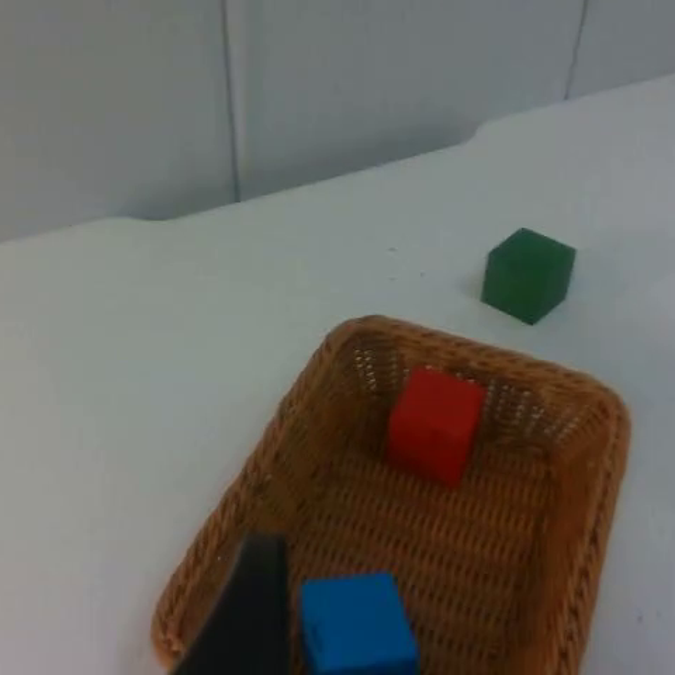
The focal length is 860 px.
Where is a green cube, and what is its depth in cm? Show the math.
Location: (529, 276)
Edge pixels: (487, 258), (567, 293)
Apparent span = sqrt((567 - 487)^2 + (293 - 258)^2) = 87 px
True span ≈ 7.4 cm
Distance from the camera = focal length * true span / apparent span = 860 * 7.4 / 87 = 73.1 cm
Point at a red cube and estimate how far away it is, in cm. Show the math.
Location: (435, 423)
Edge pixels: (417, 474), (449, 373)
Apparent span = sqrt((449 - 417)^2 + (474 - 373)^2) = 106 px
True span ≈ 6.8 cm
Distance from the camera = focal length * true span / apparent span = 860 * 6.8 / 106 = 55.2 cm
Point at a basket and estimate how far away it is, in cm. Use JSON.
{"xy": [269, 450], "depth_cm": 51.7}
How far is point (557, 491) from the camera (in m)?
0.550
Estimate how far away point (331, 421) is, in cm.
57.5
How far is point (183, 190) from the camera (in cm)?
84.3
